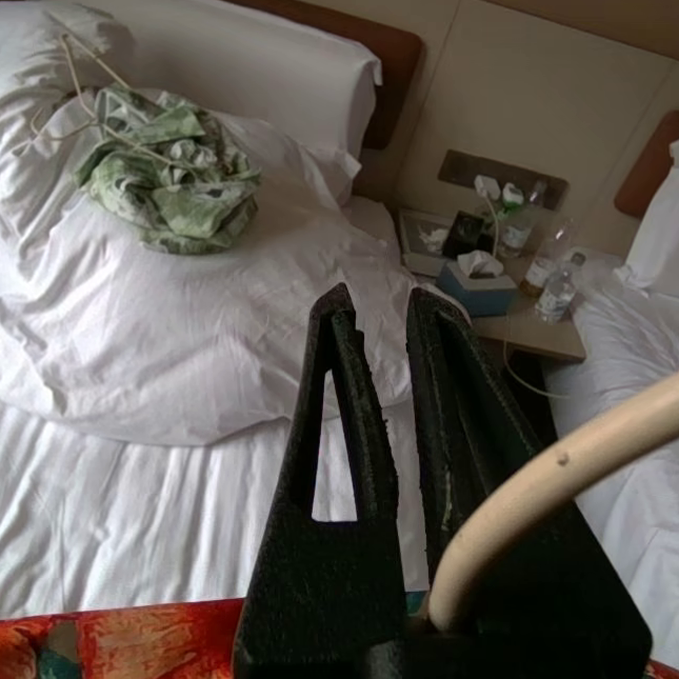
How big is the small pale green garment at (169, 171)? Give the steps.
Actual size ≈ 28.3 cm
Edge pixels: (95, 108), (240, 233)
Size in the image = sqrt((240 - 95)^2 + (233 - 108)^2) = 191 px
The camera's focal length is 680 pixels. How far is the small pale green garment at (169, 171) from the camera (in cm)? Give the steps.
Distance = focal length * actual size / size in the image = 680 * 28.3 / 191 = 100.8 cm
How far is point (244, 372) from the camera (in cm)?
100.9
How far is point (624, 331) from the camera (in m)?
1.630
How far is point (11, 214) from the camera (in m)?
0.953
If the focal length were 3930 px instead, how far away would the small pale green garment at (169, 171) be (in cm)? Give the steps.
Distance = focal length * actual size / size in the image = 3930 * 28.3 / 191 = 582.3 cm
